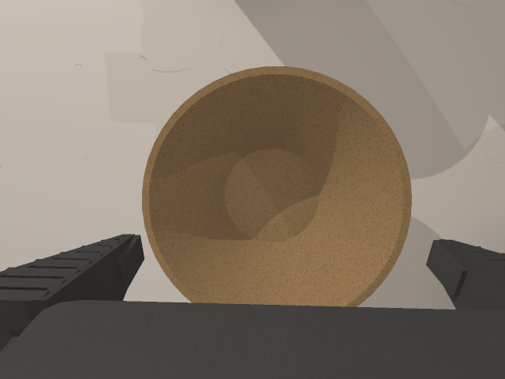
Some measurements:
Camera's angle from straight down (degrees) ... 7
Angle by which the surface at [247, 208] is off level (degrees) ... 0
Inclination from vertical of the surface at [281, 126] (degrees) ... 42
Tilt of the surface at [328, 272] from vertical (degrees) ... 41
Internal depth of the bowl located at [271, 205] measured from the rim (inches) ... 1.6
